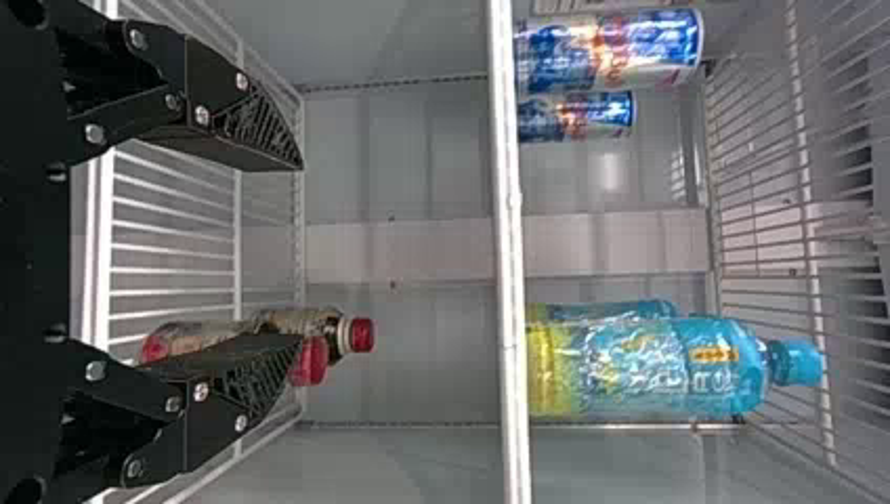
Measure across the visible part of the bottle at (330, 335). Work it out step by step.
Real size ~ 13.3 cm
Edges: (258, 313), (372, 349)
Size in pixels = sqrt((372 - 258)**2 + (349 - 313)**2) = 120 px
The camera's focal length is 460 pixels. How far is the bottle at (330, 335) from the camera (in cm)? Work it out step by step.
Distance from the camera = focal length * real size / size in pixels = 460 * 13.3 / 120 = 51.0 cm
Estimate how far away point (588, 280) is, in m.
0.62
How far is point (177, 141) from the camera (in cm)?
13.5
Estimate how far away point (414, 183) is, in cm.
65.7
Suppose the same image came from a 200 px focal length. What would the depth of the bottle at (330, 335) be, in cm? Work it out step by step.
Distance from the camera = focal length * real size / size in pixels = 200 * 13.3 / 120 = 22.2 cm
